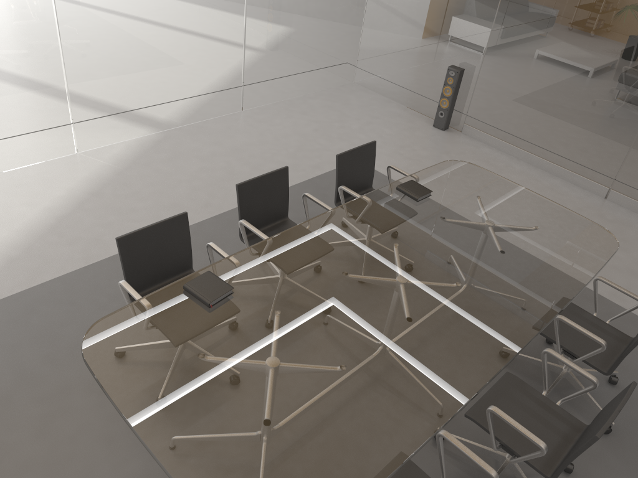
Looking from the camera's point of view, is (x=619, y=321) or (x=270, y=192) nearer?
(x=270, y=192)

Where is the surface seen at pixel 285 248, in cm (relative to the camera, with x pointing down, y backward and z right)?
(5, -301, -19)

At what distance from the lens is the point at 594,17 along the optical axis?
4.98m

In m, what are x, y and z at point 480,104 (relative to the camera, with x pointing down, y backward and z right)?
(-1.48, -6.08, 1.78)

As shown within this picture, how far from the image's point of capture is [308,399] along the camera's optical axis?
87.5 inches

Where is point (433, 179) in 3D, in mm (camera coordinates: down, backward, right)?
(-414, -3849, 801)

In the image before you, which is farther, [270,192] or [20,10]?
[20,10]

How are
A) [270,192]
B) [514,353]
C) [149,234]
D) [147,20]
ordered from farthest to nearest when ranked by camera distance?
1. [147,20]
2. [270,192]
3. [149,234]
4. [514,353]

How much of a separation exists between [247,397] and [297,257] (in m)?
0.95

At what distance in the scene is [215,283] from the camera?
267 cm

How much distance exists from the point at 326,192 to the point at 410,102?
8.02 ft

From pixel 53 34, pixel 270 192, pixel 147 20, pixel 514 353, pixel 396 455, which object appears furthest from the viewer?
pixel 147 20

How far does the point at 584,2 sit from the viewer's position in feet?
16.4

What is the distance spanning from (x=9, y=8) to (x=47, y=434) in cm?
310

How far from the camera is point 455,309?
2.77 metres

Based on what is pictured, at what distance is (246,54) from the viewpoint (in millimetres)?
5801

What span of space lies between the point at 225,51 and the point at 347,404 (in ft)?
14.3

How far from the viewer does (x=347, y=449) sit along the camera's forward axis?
2.06 m

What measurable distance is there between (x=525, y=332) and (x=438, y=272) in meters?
0.54

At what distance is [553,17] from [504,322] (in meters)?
3.78

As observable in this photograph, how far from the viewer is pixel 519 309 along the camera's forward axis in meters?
2.83

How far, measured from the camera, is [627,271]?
4494 millimetres

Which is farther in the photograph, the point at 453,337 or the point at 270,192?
the point at 270,192
